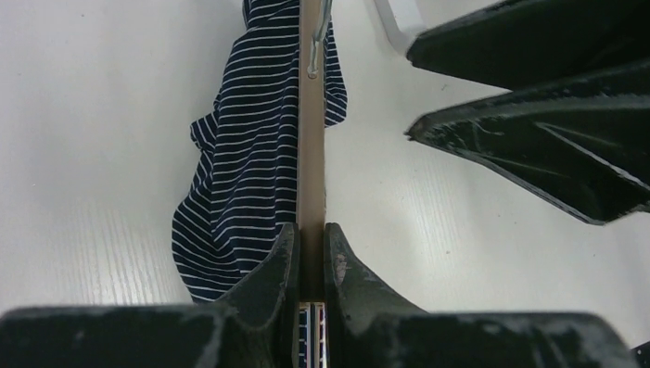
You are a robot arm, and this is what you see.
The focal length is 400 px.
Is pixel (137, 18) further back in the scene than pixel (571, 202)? yes
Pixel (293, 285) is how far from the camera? Pixel (293, 285) lies at roughly 3.5 in from the camera.
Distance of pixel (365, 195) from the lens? Relative to the camera, pixel (365, 195) sits at a depth of 13.9 in.
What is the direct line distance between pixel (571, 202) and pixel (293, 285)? The estimated distance from pixel (293, 285) to pixel (571, 202) is 4.5 in.
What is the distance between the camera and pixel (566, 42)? The camera's distance to pixel (566, 42) comes out to 5.9 in.
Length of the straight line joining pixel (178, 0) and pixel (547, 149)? The distance of pixel (178, 0) from pixel (547, 149) is about 11.9 in.
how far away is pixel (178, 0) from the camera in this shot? The depth at pixel (178, 0) is 12.6 in.
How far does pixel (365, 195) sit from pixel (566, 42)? From pixel (566, 42) to pixel (365, 195) it is 8.7 in.
